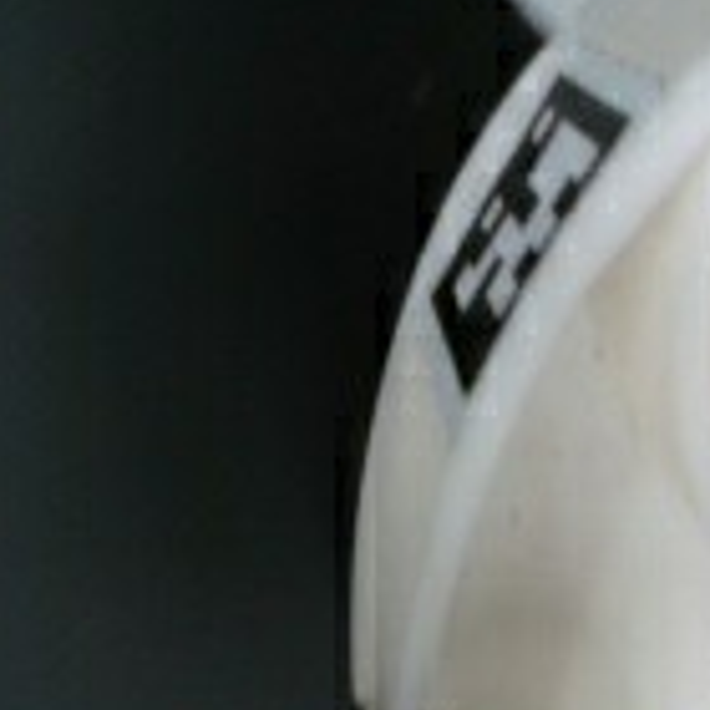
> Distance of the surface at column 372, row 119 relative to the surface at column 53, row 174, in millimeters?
Roughly 51 mm
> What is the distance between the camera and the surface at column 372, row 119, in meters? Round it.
Roughly 0.13 m
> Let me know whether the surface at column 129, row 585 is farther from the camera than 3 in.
Yes
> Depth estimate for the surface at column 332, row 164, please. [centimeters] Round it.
Roughly 13 cm
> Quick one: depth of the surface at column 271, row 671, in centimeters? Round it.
Roughly 14 cm
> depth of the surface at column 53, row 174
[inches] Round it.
Roughly 5 in
